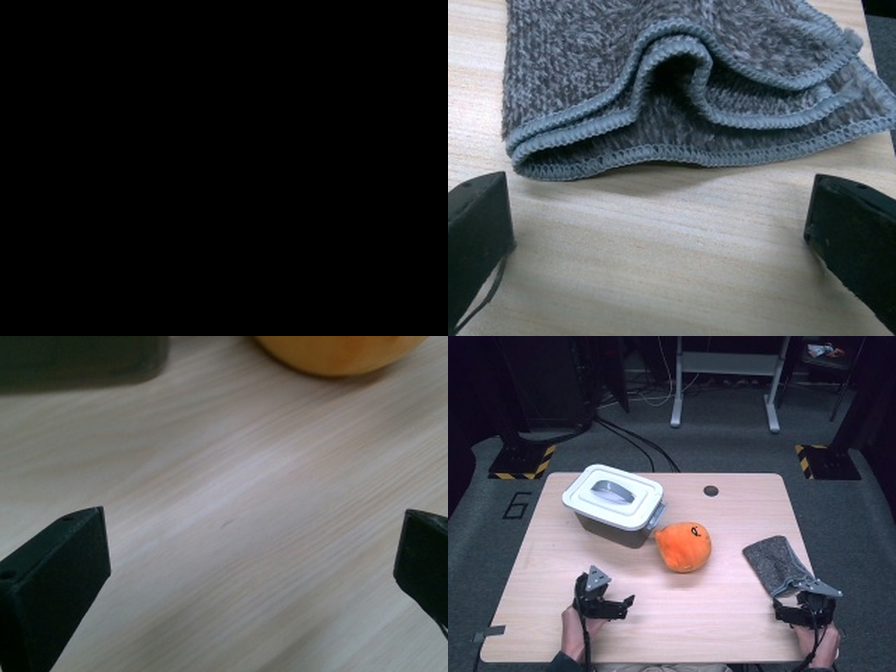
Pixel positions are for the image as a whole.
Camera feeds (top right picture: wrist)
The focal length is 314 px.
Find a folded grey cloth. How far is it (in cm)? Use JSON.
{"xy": [686, 77], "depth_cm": 8.7}
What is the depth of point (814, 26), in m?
0.112
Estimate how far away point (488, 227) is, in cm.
7.1
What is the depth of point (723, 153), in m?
0.106
